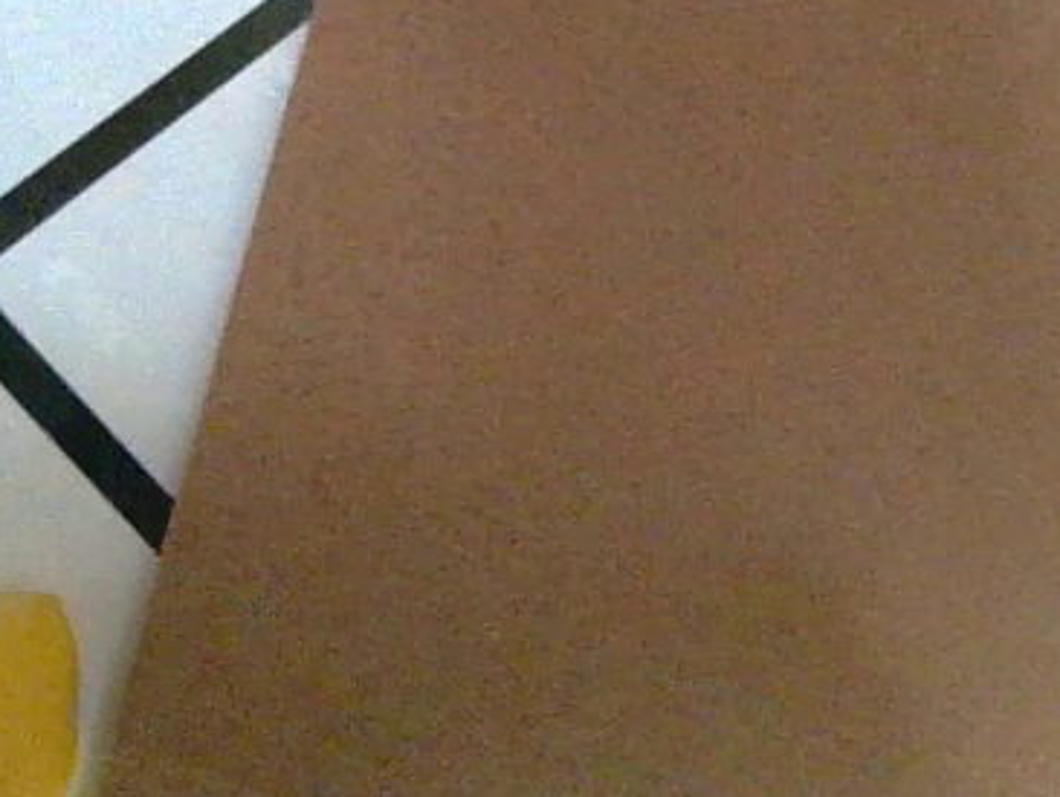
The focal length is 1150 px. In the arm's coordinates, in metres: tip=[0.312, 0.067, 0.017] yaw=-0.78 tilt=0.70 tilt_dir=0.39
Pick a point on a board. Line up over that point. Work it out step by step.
Board: at (867, 166)
Spot straight below the gripper: (555, 629)
Error right in the picture ~ 0.033 m
Error up in the picture ~ 0.045 m
Picture right, in the arm's axes = (cos(yaw), sin(yaw)) = (cos(-0.78), sin(-0.78)) = (0.711, -0.703)
Picture up, in the arm's axes = (-sin(yaw), cos(yaw)) = (0.703, 0.711)
Move = error right * picture right + error up * picture up = 0.033 * (0.711, -0.703) + 0.045 * (0.703, 0.711) = (0.055, 0.009) m
New position = tip + move = (0.312, 0.067) + (0.055, 0.009) = (0.367, 0.076) m
Distance to move = sqrt(0.055**2 + 0.009**2) = 0.056 m
Lined up to begin with (within 0.02 m)? 0.056 >= 0.02, so no
